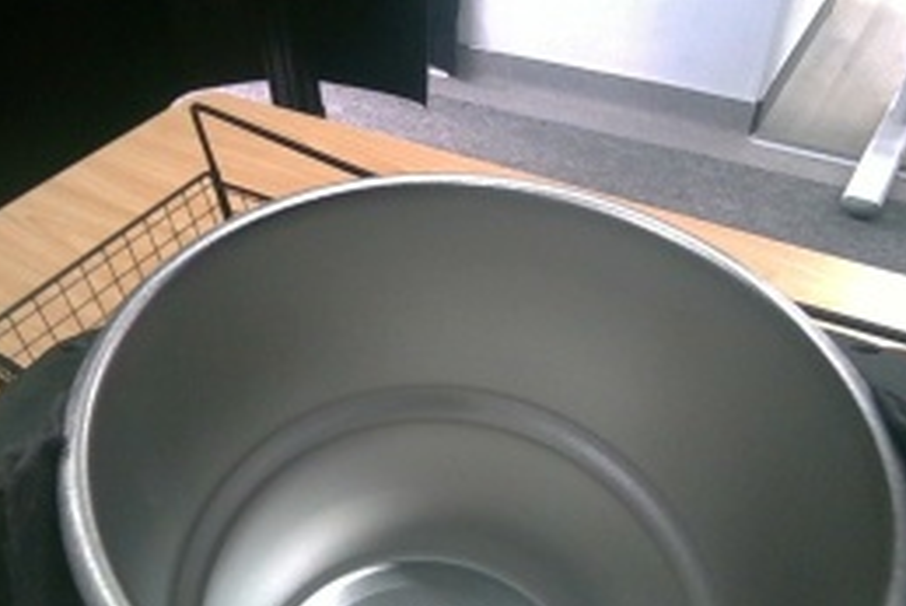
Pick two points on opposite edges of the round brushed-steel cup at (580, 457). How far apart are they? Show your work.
True size ≈ 7.9 cm
Edge pixels: (71, 453), (897, 460)
Apparent size = √((897 − 71)² + (460 − 453)²) = 826 px
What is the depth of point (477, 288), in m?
0.112
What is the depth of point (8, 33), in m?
1.179
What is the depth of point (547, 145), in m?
1.827
